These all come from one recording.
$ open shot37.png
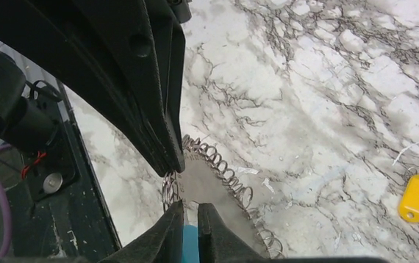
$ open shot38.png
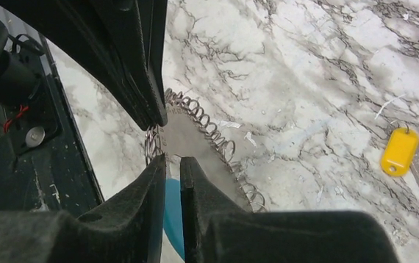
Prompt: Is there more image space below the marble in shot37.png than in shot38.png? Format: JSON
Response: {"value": "no"}

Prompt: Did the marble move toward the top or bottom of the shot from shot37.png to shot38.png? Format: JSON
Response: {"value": "top"}

